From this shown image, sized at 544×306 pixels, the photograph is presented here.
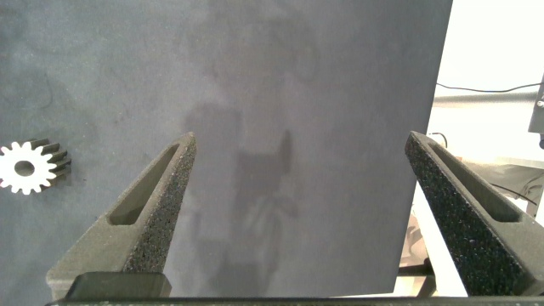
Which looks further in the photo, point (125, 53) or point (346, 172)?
point (346, 172)

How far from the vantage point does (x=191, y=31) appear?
29.7 centimetres

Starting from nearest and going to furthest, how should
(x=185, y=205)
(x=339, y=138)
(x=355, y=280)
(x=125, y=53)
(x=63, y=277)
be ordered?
(x=63, y=277), (x=125, y=53), (x=185, y=205), (x=339, y=138), (x=355, y=280)

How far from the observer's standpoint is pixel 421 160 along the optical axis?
11.0cm

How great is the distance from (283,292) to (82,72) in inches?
14.16

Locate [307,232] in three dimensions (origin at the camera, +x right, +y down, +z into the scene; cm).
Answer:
(4.3, 10.7, 37.4)

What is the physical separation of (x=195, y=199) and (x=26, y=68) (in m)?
0.210

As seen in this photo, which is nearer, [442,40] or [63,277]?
[63,277]

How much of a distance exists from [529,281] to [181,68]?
1.023 feet

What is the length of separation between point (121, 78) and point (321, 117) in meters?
0.231

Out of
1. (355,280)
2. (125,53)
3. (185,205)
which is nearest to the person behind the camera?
(125,53)

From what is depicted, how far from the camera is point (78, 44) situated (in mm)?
274

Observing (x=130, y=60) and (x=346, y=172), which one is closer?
(x=130, y=60)

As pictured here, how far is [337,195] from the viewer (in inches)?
14.78

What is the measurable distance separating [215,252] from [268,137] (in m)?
0.159

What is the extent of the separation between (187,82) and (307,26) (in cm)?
15.5

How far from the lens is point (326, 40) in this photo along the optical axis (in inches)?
13.17

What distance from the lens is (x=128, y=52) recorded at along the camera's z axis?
285 mm

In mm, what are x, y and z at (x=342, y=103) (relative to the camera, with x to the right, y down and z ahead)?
(85, -64, 353)

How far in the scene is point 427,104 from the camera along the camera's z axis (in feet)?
1.258

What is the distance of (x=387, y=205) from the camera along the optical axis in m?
0.397

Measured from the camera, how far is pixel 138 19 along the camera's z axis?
0.927 feet

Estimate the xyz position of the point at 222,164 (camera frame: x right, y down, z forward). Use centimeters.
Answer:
(-6.4, 1.3, 33.0)
